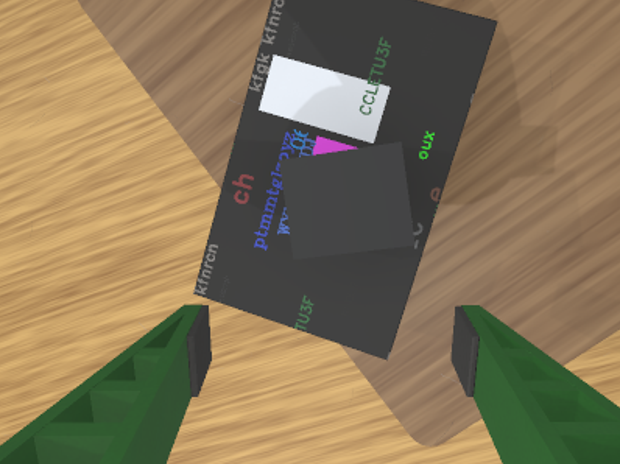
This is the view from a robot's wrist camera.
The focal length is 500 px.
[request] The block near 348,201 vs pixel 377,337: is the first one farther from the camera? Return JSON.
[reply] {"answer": false}
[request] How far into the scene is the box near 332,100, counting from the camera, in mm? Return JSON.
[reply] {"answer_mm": 232}
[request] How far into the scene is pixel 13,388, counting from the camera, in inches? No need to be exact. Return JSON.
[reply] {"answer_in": 14}
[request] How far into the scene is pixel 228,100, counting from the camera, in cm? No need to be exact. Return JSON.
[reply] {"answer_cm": 30}
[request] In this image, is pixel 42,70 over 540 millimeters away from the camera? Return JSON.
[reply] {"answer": false}
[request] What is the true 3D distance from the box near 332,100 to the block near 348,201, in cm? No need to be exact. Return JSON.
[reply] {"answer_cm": 7}
